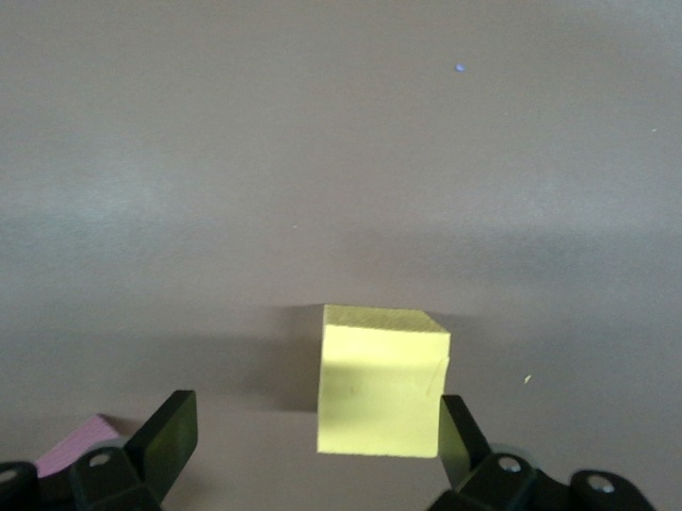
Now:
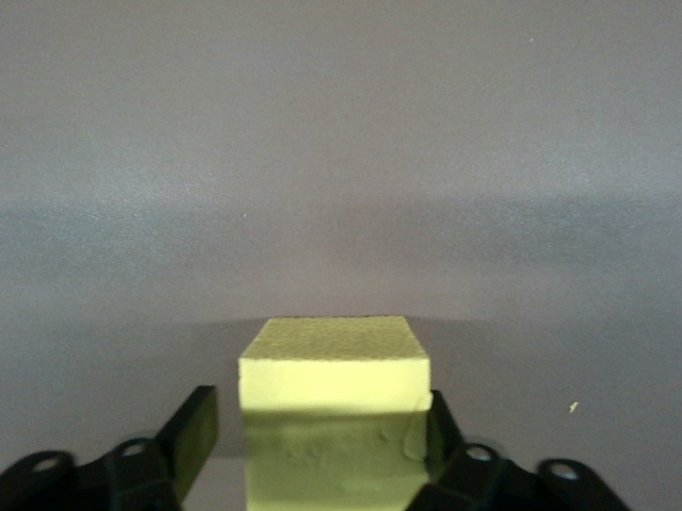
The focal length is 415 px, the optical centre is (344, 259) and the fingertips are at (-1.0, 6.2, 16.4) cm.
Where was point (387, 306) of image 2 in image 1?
[396, 298]
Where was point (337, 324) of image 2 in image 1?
[376, 311]
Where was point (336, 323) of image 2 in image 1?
[375, 310]
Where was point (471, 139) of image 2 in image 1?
[462, 180]
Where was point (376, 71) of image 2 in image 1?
[395, 126]
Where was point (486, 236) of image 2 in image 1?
[469, 251]
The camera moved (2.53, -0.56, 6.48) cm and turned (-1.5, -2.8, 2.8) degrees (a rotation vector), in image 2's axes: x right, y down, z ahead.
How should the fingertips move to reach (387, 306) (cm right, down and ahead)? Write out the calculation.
In image 1: (396, 298)
Lens distortion: small
With the camera's turn undone = (396, 298) rotated by (1.5, 2.8, -2.8) degrees = (418, 284)
Parallax in x = 418 - 387 = 31 px
Pixels from centre = 418 - 344 = 74 px
Depth = (focal length * move right - pixels from centre * move ahead) / parallax = (415 * 2.53 - 74 * 6.48) / 31 = (1049.95 - 479.52) / 31 = 570.43 / 31 = 18.4 cm
Right of the camera = (x - centre x) * depth / focal length = (387 - 344) * 18.4 / 415 = 1.9 cm
Down from the camera = (y - centre y) * depth / focal length = (306 - 259) * 18.4 / 415 = 2.1 cm
From the fingertips = (right, down, depth) - fingertips = (1.9, 2.1, 18.4) - (-1.0, 6.2, 16.4) = (2.9, -4.1, 2.0) cm
Would closing now pinch that exact spot? no
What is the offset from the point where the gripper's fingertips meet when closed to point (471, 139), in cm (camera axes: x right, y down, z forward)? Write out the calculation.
In image 1: (462, 180)
Lens distortion: small
With the camera's turn undone = (462, 180) rotated by (1.5, 2.8, -2.8) degrees = (481, 161)
Parallax in y = 161 - 139 = 22 px
Pixels from centre = 161 - 259 = -98 px
Depth = (focal length * move down - pixels from centre * move ahead) / parallax = (415 * (-0.56) - (-98) * 6.48) / 22 = (-232.4 - (-635.04)) / 22 = 402.64 / 22 = 18.3 cm
Right of the camera = (x - centre x) * depth / focal length = (471 - 344) * 18.3 / 415 = 5.6 cm
Down from the camera = (y - centre y) * depth / focal length = (139 - 259) * 18.3 / 415 = -5.3 cm
From the fingertips = (right, down, depth) - fingertips = (5.6, -5.3, 18.3) - (-1.0, 6.2, 16.4) = (6.6, -11.5, 1.9) cm
Would closing now pinch that exact spot? no
